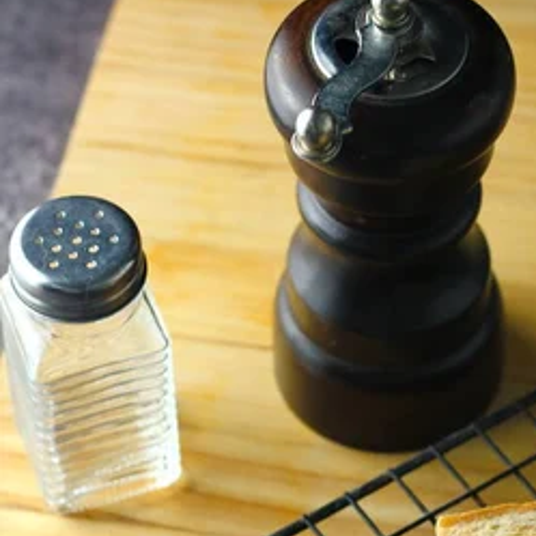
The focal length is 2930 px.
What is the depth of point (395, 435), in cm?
87.8
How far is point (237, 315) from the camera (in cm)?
91.8
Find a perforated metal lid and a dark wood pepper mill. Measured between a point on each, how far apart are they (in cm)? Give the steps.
Perforated metal lid: at (76, 259), depth ~ 80.0 cm
Dark wood pepper mill: at (390, 209), depth ~ 79.9 cm
Gap across the image ~ 8.7 cm
Depth gap = 80.0 - 79.9 = 0.1 cm
Distance = sqrt(gap across the image**2 + depth gap**2) = sqrt(8.7**2 + 0.1**2) = 8.7 cm
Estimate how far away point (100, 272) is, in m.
0.798
